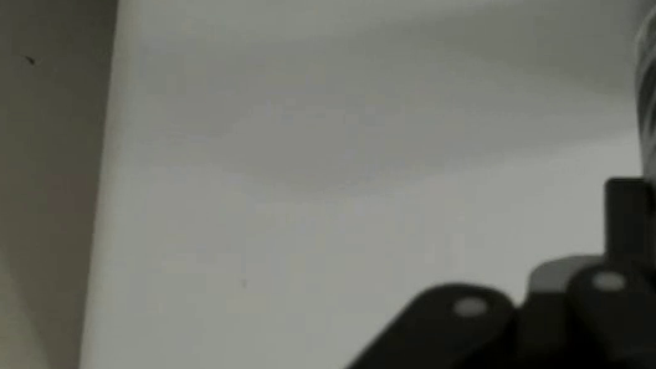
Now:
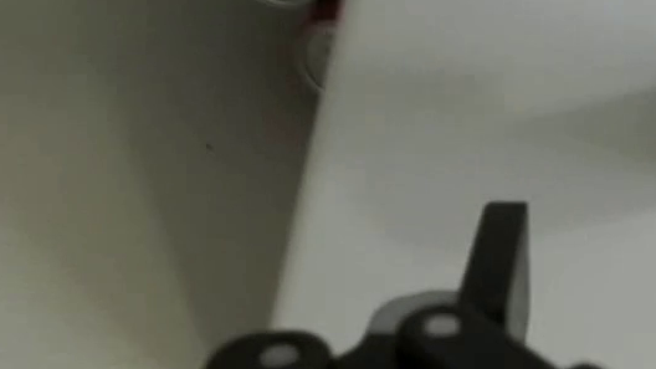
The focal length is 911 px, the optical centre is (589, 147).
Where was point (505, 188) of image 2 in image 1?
[381, 119]
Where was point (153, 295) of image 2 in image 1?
out of view
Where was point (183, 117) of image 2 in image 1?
out of view
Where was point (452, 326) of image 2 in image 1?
on the gripper
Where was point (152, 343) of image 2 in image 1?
out of view
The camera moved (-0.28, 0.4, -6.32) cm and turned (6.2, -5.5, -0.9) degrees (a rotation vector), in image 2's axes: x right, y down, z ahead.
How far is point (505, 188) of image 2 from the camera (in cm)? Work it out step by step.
In image 1: (381, 119)
Lens distortion: small
With the camera's turn undone = (381, 119) rotated by (-6.2, 5.5, 0.9) degrees = (471, 215)
Parallax in x = 471 - 505 = -34 px
Pixels from centre = 471 - 589 = -118 px
Depth = (focal length * move right - pixels from centre * move ahead) / parallax = (911 * (-0.28) - (-118) * (-6.32)) / (-34) = (-255.08 - 745.76) / (-34) = -1000.84 / (-34) = 29.4 cm
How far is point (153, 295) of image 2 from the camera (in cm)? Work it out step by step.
In image 1: out of view, so can't triangulate
Estimated depth ≈ 41.3 cm
